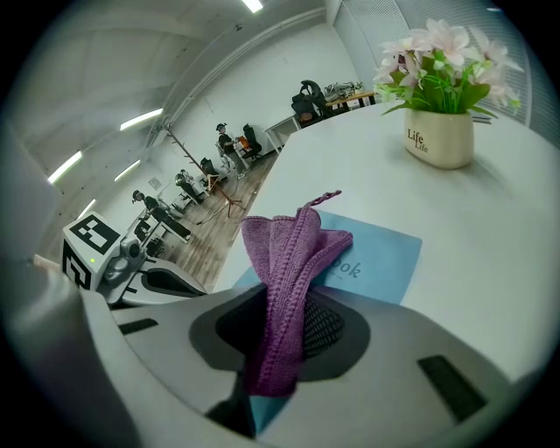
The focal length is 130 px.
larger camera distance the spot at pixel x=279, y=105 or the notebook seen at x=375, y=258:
The spot at pixel x=279, y=105.
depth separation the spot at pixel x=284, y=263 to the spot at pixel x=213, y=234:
213.1 cm.
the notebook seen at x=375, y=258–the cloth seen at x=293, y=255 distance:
7.1 cm.
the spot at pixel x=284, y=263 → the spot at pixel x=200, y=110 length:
535.0 cm.
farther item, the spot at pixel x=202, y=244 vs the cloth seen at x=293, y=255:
The spot at pixel x=202, y=244.
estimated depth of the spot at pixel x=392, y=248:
9.4 cm.
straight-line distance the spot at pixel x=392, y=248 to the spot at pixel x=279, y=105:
416.4 cm.
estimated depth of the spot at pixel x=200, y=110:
311.8 cm.
